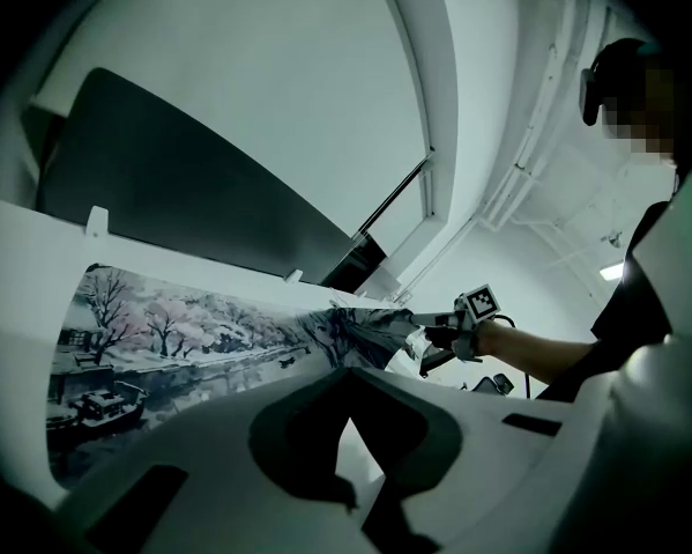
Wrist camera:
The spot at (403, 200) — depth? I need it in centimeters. ~115.5cm
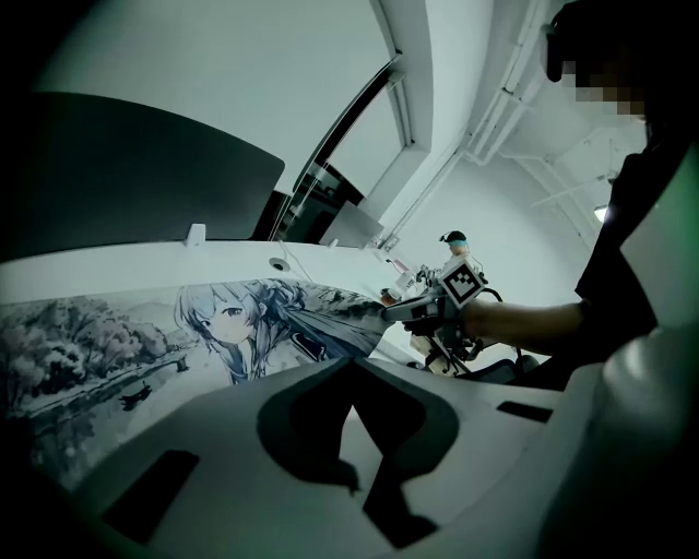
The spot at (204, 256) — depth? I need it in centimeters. ~29.9cm
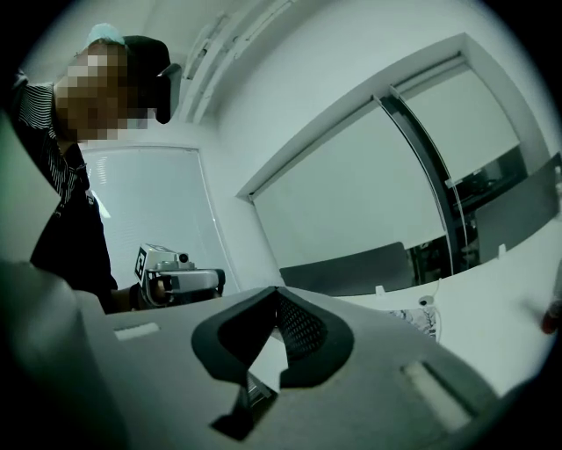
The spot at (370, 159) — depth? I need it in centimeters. ~61.3cm
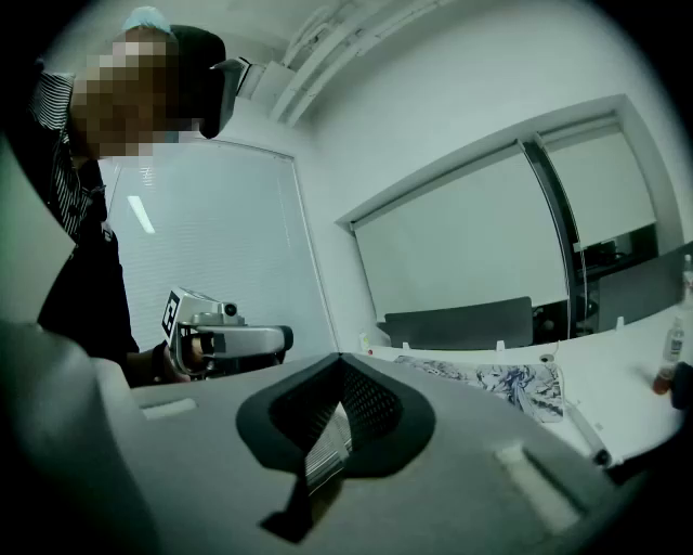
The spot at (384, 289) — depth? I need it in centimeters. ~121.2cm
